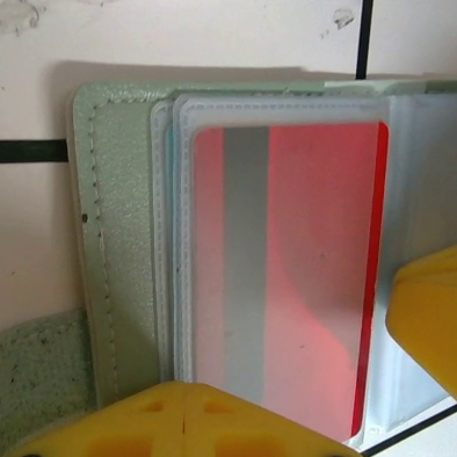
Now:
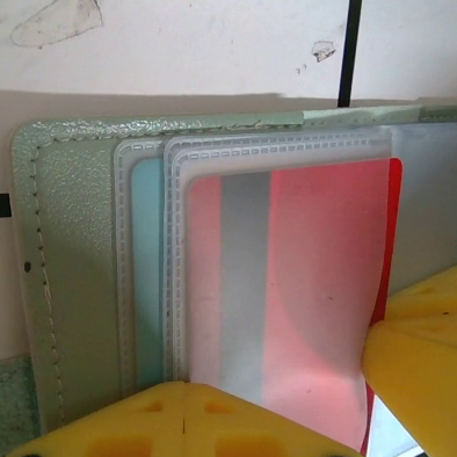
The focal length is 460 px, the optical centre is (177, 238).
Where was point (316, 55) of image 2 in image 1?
[337, 22]
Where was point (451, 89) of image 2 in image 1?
[455, 59]
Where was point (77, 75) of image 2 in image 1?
[132, 32]
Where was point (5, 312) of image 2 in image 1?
[67, 253]
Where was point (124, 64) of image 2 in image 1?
[173, 23]
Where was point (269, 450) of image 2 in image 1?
on the gripper
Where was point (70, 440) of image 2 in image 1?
on the gripper
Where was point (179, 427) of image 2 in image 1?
on the gripper
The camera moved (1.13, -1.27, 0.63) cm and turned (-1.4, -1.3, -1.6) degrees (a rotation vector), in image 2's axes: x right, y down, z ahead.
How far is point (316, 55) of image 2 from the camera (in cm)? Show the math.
Same point in image 1: (337, 22)
Lens distortion: small
Corrected for the turn = (337, 22) rotated by (1.4, 1.3, 1.6) degrees = (357, 11)
Shift in y = 11 − 55 = -44 px
Pixels from centre = 11 − 238 = -227 px
Depth = (focal length × move down − pixels from centre × move ahead) ÷ shift = (460 × (-1.27) − (-227) × 0.63) ÷ (-44) = (-584.2 − (-143.01)) ÷ (-44) = -441.19 ÷ (-44) = 10.0 cm
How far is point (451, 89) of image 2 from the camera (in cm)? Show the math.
Same point in image 1: (455, 59)
Lens distortion: small
Corrected for the turn = (455, 59) rotated by (1.4, 1.3, 1.6) degrees = (477, 51)
Shift in y = 51 − 89 = -38 px
Pixels from centre = 51 − 238 = -187 px
Depth = (focal length × move down − pixels from centre × move ahead) ÷ shift = (460 × (-1.27) − (-187) × 0.63) ÷ (-38) = (-584.2 − (-117.81)) ÷ (-38) = -466.39 ÷ (-38) = 12.3 cm
